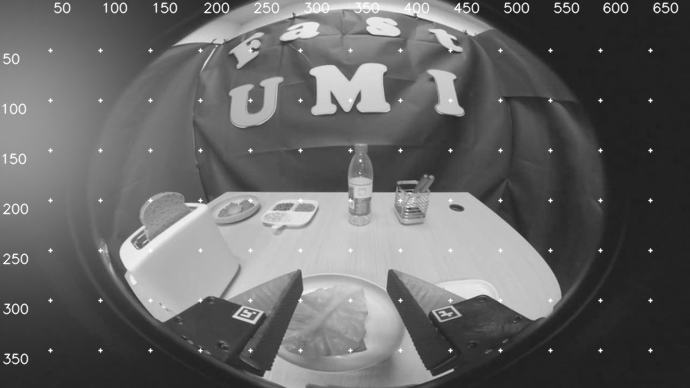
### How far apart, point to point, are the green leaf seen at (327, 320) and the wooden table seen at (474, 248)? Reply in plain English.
Roughly 37.5 cm.

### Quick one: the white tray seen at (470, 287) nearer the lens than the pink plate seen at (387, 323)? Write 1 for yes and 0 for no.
0

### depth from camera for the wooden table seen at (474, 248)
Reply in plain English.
32.9 cm from the camera.

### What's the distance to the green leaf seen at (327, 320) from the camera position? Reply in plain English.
Its depth is about 17.9 cm.

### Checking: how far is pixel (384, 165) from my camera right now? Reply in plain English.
I'd say 77.0 cm.

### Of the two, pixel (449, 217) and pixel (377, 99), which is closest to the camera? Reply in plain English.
The closer one is pixel (449, 217).

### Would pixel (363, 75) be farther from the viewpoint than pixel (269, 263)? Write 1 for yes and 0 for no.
1

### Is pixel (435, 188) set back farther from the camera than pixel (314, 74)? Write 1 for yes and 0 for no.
1

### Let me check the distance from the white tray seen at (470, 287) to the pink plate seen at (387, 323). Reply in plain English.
Best guess: 16.9 cm.

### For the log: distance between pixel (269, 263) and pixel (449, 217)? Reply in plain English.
Best guess: 51.6 cm.

